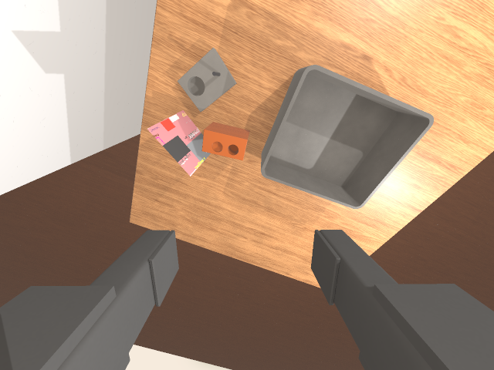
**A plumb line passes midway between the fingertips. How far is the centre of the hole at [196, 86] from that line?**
Roughly 0.136 metres.

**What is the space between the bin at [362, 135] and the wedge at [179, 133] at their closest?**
Roughly 0.111 metres.

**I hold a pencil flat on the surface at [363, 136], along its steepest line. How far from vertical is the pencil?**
Roughly 90 deg.

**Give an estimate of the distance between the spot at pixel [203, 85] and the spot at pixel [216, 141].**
Roughly 0.120 metres.

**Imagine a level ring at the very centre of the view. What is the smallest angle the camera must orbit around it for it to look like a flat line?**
Roughly 60 deg.

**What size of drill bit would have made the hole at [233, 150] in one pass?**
Roughly 0.022 metres.

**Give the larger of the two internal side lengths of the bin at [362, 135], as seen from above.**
Roughly 0.213 metres.

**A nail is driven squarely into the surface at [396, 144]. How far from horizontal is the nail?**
Roughly 0 deg.

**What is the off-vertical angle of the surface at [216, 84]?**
Roughly 90 deg.

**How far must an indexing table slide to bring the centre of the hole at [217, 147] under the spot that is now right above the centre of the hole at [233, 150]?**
Roughly 0.031 metres.

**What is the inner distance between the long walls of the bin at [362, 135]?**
Roughly 0.185 metres.

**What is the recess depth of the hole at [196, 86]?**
Roughly 0.014 metres.

